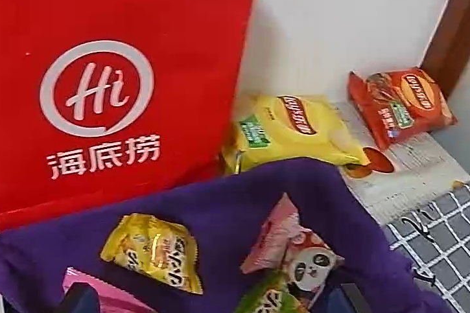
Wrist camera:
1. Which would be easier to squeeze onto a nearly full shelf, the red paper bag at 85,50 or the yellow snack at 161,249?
the yellow snack
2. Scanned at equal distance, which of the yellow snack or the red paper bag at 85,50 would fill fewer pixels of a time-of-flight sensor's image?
the yellow snack
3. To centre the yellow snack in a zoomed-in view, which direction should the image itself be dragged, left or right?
right
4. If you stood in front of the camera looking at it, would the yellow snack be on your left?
no
